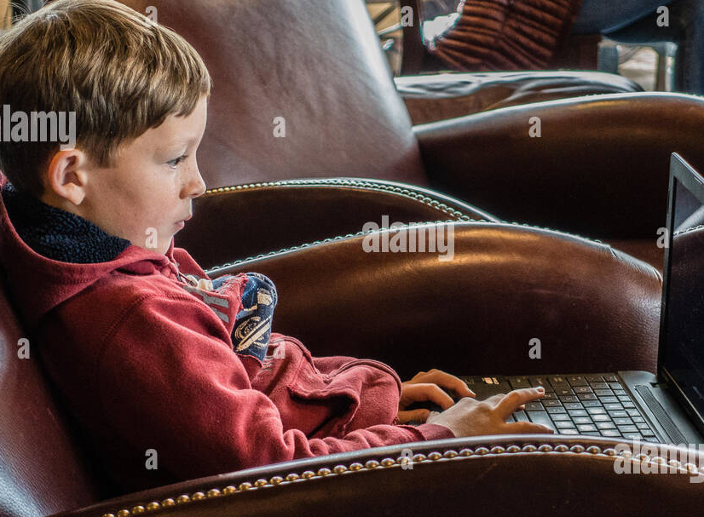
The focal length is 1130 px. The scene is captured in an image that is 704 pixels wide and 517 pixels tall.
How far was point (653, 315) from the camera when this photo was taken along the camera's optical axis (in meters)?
1.33

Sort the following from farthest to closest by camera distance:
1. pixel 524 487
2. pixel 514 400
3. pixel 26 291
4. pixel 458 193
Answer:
pixel 458 193 > pixel 514 400 > pixel 26 291 > pixel 524 487

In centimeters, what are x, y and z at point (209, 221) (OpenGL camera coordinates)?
(-19, 5, -153)

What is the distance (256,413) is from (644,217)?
97cm

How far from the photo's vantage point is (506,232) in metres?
1.32

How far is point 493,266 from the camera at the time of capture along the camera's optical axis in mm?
1288

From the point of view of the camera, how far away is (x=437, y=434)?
3.32 feet

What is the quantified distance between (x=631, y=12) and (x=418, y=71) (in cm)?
59

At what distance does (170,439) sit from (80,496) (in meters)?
0.09

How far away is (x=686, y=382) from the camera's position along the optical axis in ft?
3.95

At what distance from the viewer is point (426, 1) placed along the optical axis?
3648 millimetres

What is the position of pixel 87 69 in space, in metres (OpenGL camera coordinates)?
(-0.21, 0.15, -0.91)

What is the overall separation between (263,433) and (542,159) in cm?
94

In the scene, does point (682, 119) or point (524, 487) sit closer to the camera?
point (524, 487)

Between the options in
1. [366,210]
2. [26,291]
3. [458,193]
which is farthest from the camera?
[458,193]

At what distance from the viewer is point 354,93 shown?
1718mm

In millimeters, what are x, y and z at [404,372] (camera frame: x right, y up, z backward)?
(60, -131, -1297)

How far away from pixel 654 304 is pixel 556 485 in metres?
0.60

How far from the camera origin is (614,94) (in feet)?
6.00

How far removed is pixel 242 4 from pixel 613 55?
279 centimetres

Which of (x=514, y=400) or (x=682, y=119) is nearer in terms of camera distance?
(x=514, y=400)

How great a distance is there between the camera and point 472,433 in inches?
42.5

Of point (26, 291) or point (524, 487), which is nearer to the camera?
point (524, 487)
